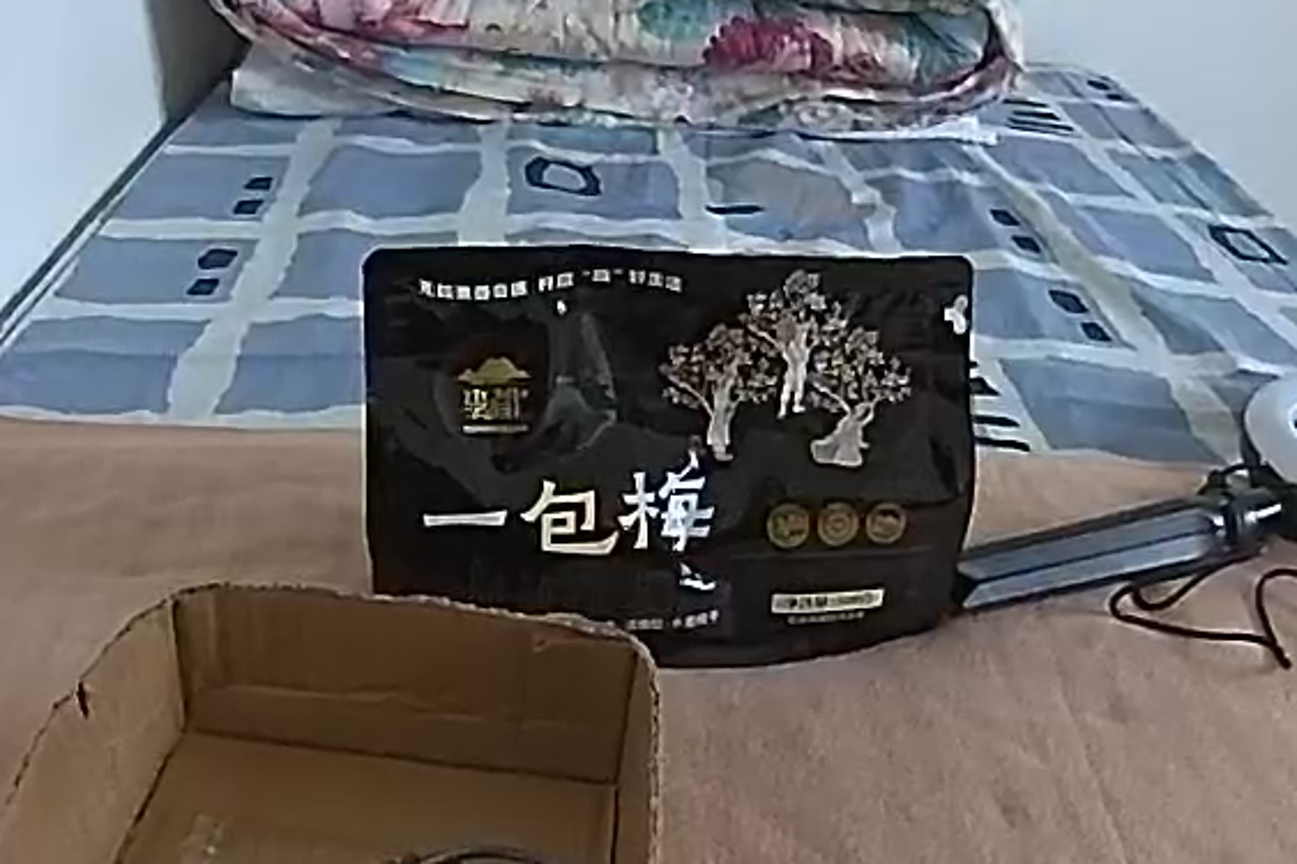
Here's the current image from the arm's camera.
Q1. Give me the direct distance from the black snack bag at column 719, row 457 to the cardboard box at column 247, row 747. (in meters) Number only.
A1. 0.205

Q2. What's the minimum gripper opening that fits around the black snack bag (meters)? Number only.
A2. 0.155

